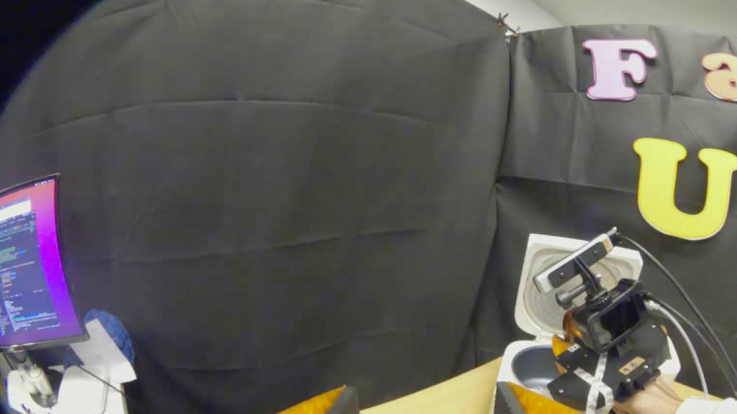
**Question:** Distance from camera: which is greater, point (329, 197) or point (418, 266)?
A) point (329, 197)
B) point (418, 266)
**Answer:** B)

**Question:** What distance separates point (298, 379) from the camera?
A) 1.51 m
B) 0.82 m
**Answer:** B)

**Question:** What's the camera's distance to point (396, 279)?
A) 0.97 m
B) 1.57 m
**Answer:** A)

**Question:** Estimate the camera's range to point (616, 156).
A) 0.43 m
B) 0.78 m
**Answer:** B)

